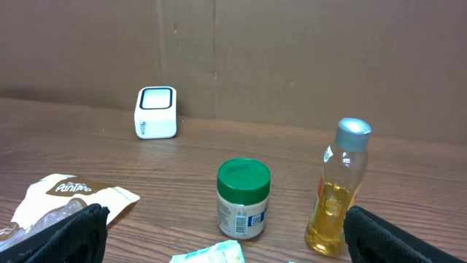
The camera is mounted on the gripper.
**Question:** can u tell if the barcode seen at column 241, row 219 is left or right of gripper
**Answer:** Right

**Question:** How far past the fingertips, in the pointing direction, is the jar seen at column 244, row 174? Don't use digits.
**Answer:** Seventeen centimetres

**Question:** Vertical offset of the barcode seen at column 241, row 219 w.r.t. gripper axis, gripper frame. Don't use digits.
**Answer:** Down fourteen centimetres

